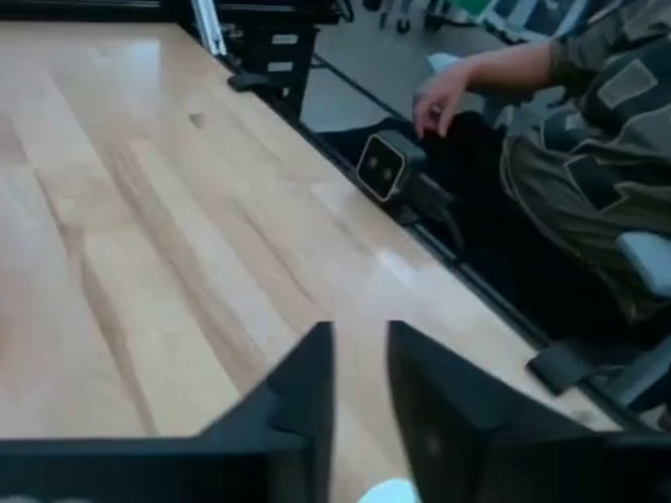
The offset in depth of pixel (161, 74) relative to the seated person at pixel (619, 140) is -24.4cm.
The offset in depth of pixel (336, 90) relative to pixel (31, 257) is 224.8cm.
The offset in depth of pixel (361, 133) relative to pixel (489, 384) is 77.4cm.
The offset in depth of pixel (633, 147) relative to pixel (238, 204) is 35.2cm.
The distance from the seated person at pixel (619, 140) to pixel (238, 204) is 65.0cm.
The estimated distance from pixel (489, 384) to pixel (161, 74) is 49.8cm.
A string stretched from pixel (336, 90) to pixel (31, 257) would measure 242.6cm.
